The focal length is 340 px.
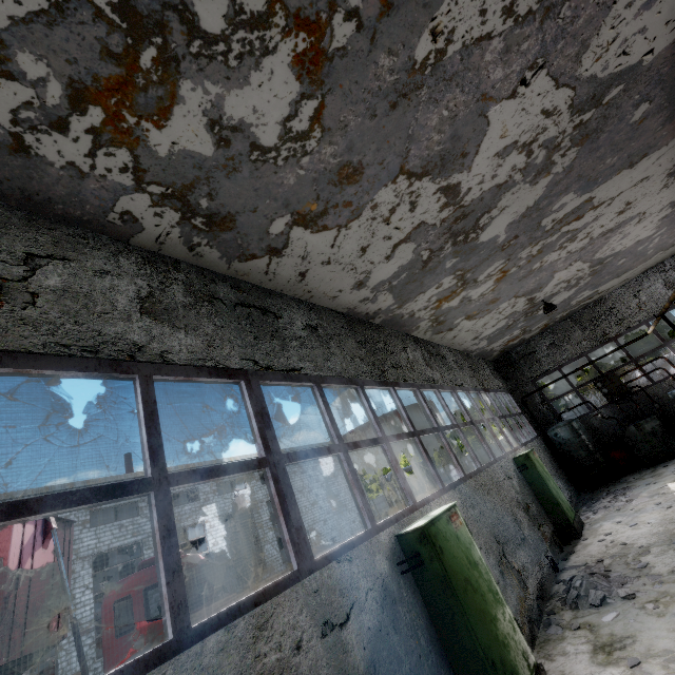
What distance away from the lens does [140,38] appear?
285 cm

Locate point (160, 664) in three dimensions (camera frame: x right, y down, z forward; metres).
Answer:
(-1.23, 2.29, 2.36)

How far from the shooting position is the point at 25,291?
3113 millimetres

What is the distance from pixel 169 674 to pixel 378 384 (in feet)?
17.9

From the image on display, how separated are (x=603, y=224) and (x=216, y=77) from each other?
34.6 feet

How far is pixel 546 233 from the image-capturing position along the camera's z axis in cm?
856

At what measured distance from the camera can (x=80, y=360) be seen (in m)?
3.15

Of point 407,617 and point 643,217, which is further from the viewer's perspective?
point 643,217

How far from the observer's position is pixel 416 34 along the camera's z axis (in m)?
3.63

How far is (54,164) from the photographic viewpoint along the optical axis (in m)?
3.36

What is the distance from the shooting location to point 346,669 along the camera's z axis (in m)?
3.21

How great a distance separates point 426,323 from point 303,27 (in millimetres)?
8252

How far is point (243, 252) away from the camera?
5246 millimetres

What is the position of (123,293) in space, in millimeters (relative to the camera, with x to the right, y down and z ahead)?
(-2450, -502, 3871)

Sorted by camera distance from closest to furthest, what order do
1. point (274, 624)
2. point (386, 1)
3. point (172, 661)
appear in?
point (172, 661) < point (274, 624) < point (386, 1)

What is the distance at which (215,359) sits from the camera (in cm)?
429

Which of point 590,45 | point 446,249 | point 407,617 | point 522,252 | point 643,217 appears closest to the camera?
point 407,617

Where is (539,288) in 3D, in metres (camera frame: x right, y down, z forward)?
(7.02, -1.70, 11.73)

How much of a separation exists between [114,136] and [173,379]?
253 centimetres

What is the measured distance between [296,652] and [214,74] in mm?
5390

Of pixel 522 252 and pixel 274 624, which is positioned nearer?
pixel 274 624

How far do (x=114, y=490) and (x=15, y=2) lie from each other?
12.2ft
